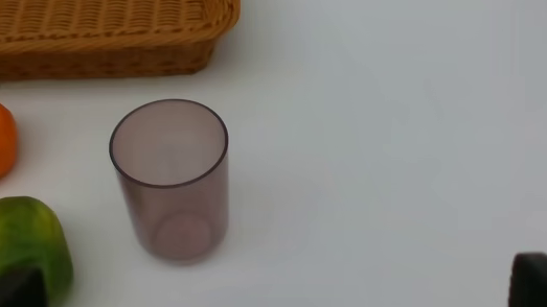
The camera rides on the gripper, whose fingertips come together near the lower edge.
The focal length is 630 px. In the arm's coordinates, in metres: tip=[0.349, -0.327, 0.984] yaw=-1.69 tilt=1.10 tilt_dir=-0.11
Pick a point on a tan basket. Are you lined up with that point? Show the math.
Tan basket: pixel (81, 54)
Going straight down, the gripper lands: below the image
Gap right in the image ~ -0.148 m
Gap up in the image ~ 0.323 m
Image right, in the arm's axes = (cos(yaw), sin(yaw)) = (cos(-1.69), sin(-1.69)) = (-0.119, -0.993)
Image up, in the arm's axes = (-sin(yaw), cos(yaw)) = (0.993, -0.119)
Move = gap right * image right + gap up * image up = -0.148 * (-0.119, -0.993) + 0.323 * (0.993, -0.119) = (0.338, 0.109) m
Target = tip + move = (0.349, -0.327) + (0.338, 0.109) = (0.687, -0.218) m
Distance to move = sqrt(0.338**2 + 0.109**2) = 0.355 m
Lined up (within 0.02 m)? 0.355 >= 0.02, so no
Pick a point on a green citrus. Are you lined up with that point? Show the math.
Green citrus: pixel (18, 242)
Going straight down, the gripper lands: below the image
Gap right in the image ~ -0.146 m
Gap up in the image ~ 0.137 m
Image right, in the arm's axes = (cos(yaw), sin(yaw)) = (cos(-1.69), sin(-1.69)) = (-0.119, -0.993)
Image up, in the arm's axes = (-sin(yaw), cos(yaw)) = (0.993, -0.119)
Move = gap right * image right + gap up * image up = -0.146 * (-0.119, -0.993) + 0.137 * (0.993, -0.119) = (0.153, 0.129) m
Target = tip + move = (0.349, -0.327) + (0.153, 0.129) = (0.502, -0.198) m
Distance to move = sqrt(0.153**2 + 0.129**2) = 0.200 m
Lined up (within 0.02 m)? 0.200 >= 0.02, so no
